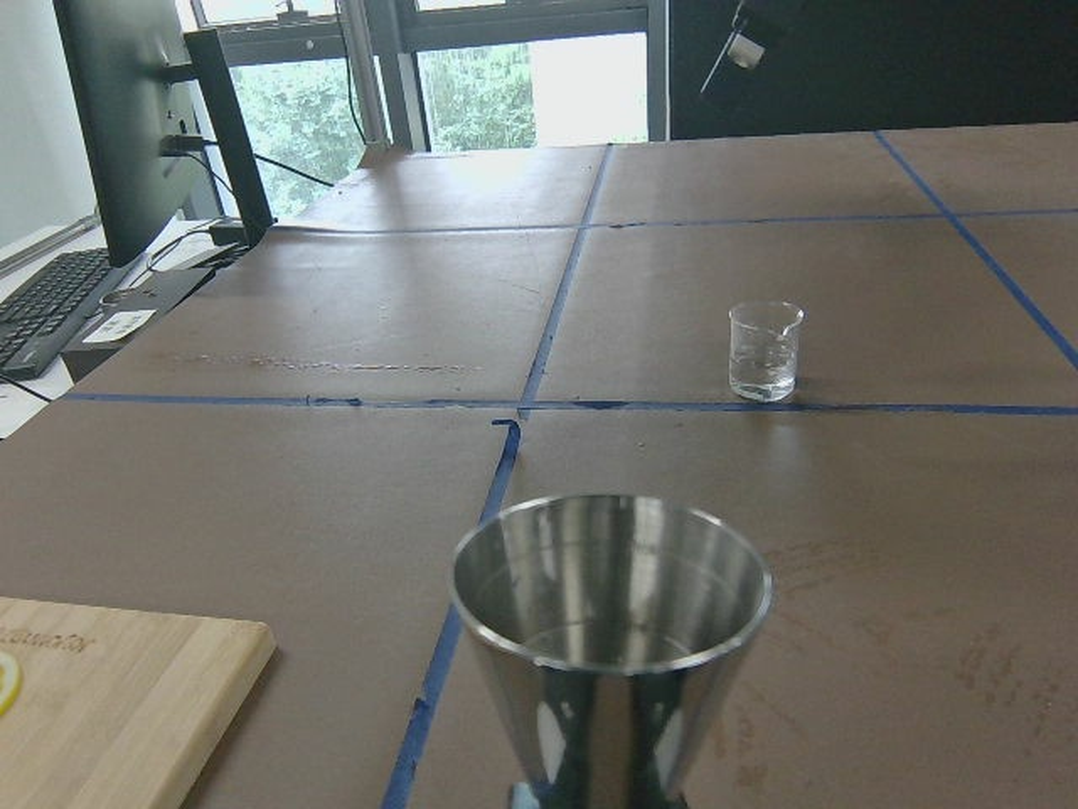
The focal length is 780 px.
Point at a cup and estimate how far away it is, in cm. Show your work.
Pixel: (758, 371)
Edges: (730, 352), (797, 352)
Size in the image = 797 - 730 = 67 px
Real size: about 4.6 cm
Depth = focal length * real size / size in the image = 780 * 4.6 / 67 = 53.6 cm
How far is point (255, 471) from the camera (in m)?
0.537
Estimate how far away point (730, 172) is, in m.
1.059
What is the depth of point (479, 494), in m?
0.494
